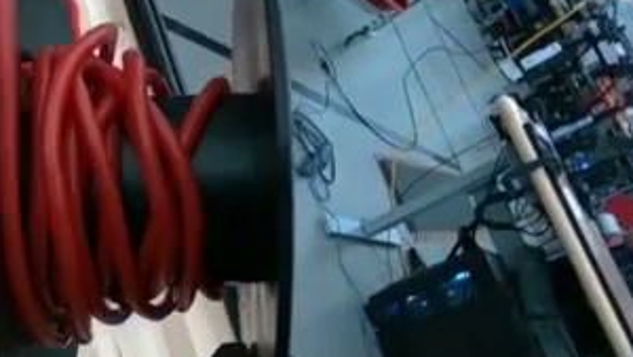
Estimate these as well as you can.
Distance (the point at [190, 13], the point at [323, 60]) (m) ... 1.1
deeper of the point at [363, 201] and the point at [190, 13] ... point at [363, 201]
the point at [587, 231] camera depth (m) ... 2.4
